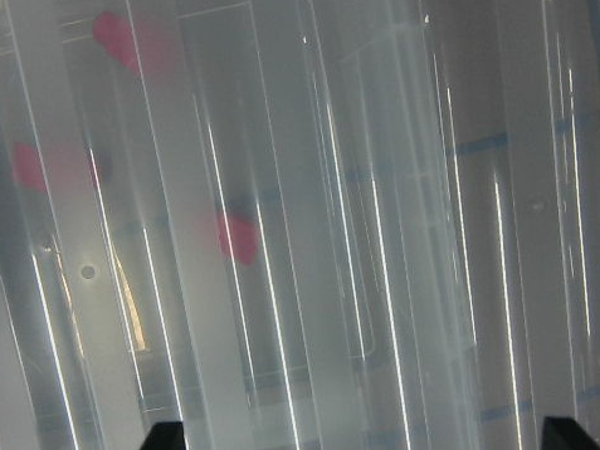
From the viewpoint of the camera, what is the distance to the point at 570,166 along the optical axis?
483 millimetres

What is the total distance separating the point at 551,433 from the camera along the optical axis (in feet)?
0.451

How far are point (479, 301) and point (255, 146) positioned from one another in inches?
9.26

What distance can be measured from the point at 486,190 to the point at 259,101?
0.204 metres

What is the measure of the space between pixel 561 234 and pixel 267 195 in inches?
10.02

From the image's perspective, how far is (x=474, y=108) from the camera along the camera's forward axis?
0.476m

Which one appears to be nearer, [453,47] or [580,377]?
[453,47]

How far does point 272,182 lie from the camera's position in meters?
0.484

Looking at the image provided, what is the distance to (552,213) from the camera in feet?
1.607

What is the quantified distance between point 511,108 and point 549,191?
7.8 centimetres

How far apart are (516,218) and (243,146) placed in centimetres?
23.9

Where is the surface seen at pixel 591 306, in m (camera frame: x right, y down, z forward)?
(0.257, 0.072, 0.503)

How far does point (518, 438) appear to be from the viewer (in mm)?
526

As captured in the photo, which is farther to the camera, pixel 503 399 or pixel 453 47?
pixel 503 399

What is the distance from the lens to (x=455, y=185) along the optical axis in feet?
1.600

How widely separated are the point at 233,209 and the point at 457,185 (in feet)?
0.623

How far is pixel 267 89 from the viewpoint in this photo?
1.542 feet

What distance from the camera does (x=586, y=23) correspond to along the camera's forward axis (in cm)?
46.2

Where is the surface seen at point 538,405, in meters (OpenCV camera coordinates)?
(0.216, 0.164, 0.520)

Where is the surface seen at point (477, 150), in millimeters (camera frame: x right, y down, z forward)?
(149, -63, 482)
